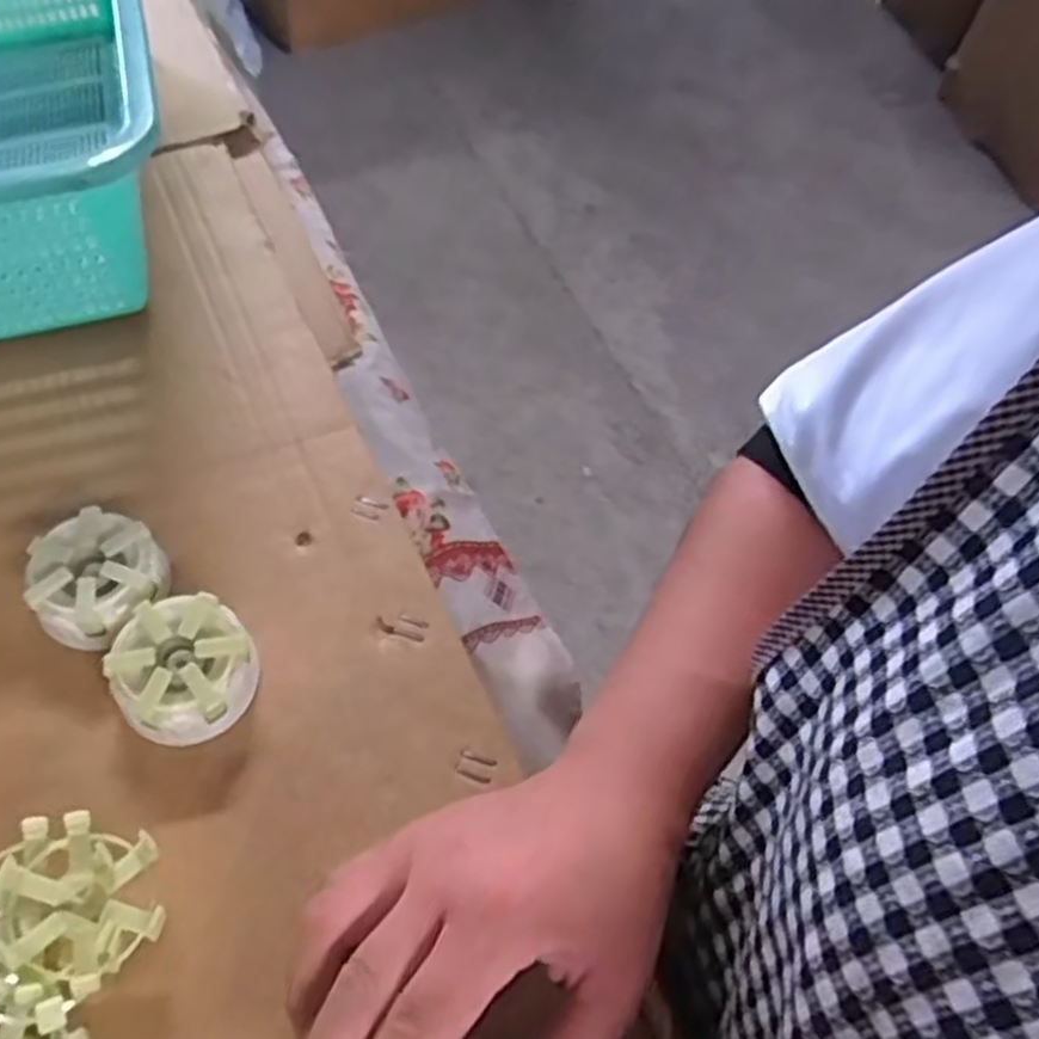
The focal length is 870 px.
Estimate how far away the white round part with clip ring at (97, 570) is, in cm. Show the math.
Endpoints: (35, 615), (154, 536)
Real size ≈ 6.5 cm
Size in the image = √((154 − 35)² + (615 − 536)²) = 143 px
Distance = focal length × real size / size in the image = 870 × 6.5 / 143 = 39.5 cm
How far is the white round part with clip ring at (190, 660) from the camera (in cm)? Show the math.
Endpoints: (102, 669), (260, 669)
Real size ≈ 6.8 cm
Size in the image = 260 − 102 = 158 px
Distance = focal length × real size / size in the image = 870 × 6.8 / 158 = 37.4 cm
